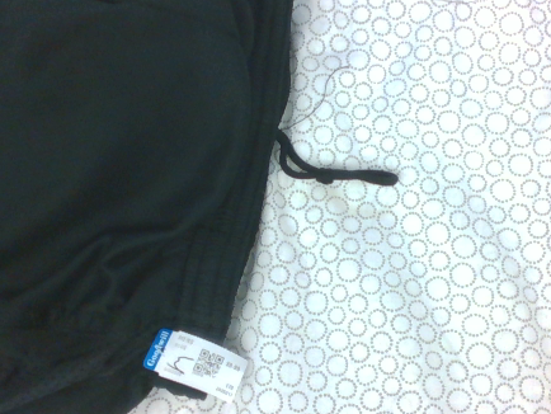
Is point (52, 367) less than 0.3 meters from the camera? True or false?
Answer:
false
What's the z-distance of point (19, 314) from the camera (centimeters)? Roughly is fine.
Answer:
40 centimeters
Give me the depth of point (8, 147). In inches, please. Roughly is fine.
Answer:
16 inches
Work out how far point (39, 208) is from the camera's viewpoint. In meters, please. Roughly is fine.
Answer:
0.39 meters
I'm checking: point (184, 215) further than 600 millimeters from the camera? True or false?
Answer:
false
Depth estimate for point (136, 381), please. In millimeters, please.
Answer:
411 millimeters
